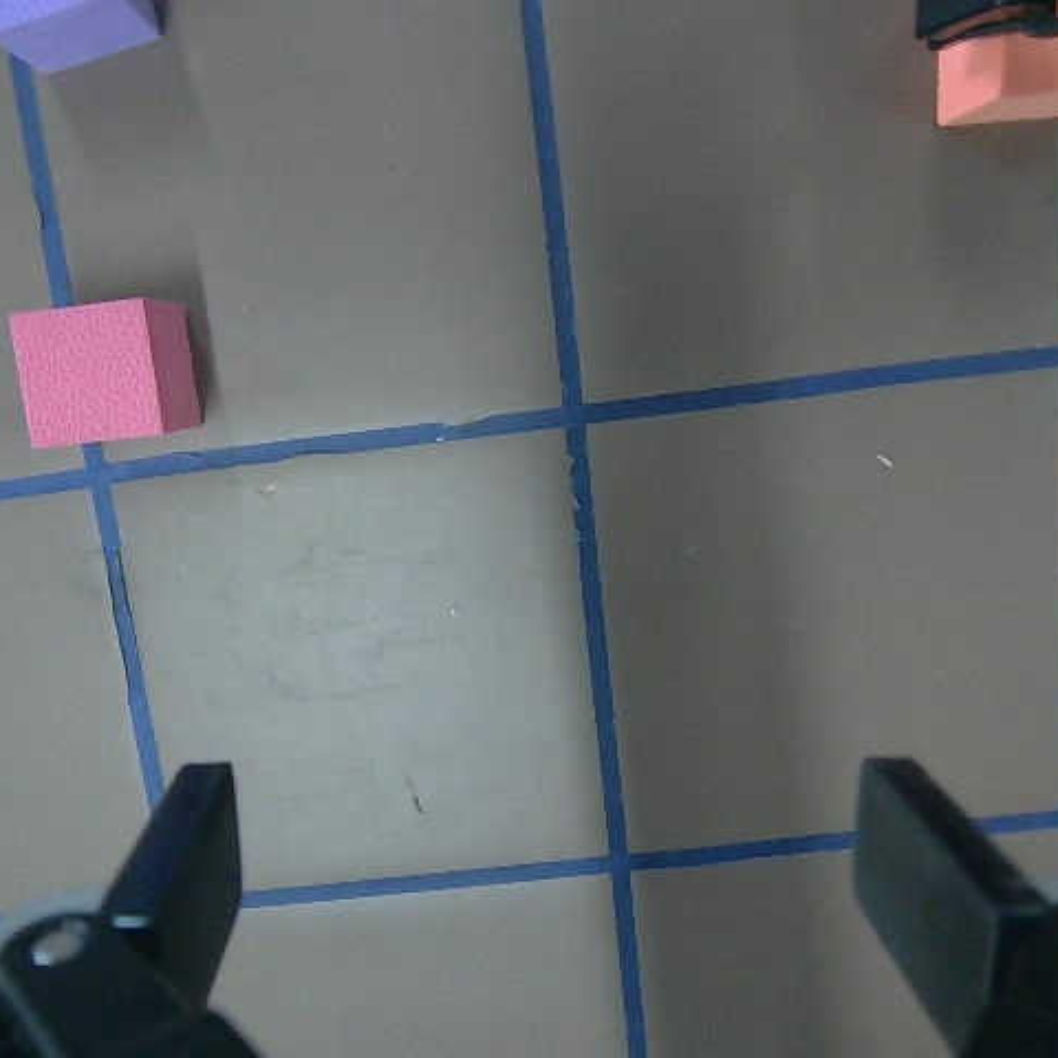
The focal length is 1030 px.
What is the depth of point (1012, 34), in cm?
41.1
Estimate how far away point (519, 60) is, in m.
0.475
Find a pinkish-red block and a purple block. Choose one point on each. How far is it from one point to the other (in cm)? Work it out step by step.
Pinkish-red block: pixel (104, 369), depth ≈ 44.6 cm
Purple block: pixel (54, 34), depth ≈ 43.9 cm
Gap in the image plane ≈ 14.4 cm
Depth gap = 44.6 − 43.9 = 0.7 cm
Total distance = √(gap in the image plane² + depth gap²) = √(14.4² + 0.7²) = 14.4 cm
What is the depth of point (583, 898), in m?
0.550
